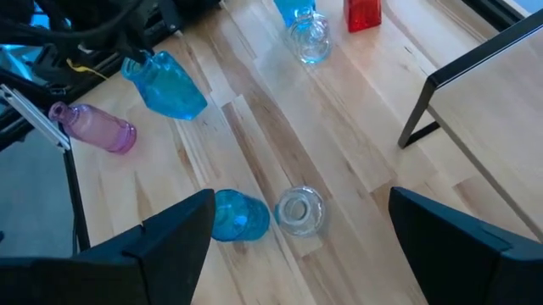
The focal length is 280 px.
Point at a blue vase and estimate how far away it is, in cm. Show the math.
Position in the image: (172, 97)
Edge pixels: (145, 62), (190, 120)
Size in the image = sqrt((190 - 145)^2 + (120 - 62)^2) = 73 px
Real size ≈ 10.9 cm
Distance from the camera = focal length * real size / size in the image = 280 * 10.9 / 73 = 41.8 cm
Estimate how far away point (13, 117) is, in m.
0.613
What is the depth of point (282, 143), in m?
0.429
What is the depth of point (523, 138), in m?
0.212
